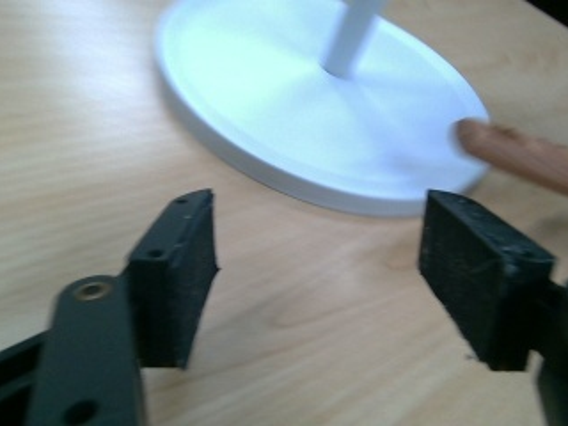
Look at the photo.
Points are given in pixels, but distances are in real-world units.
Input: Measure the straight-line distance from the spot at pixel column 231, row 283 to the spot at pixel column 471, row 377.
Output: 9.5 centimetres
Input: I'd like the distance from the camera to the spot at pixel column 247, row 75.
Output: 20.7 centimetres
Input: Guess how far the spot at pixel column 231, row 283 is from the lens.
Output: 14.0 centimetres
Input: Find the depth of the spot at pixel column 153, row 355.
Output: 7.4 centimetres
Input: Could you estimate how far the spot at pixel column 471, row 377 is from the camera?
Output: 14.2 centimetres
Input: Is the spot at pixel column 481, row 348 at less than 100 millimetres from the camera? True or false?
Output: true
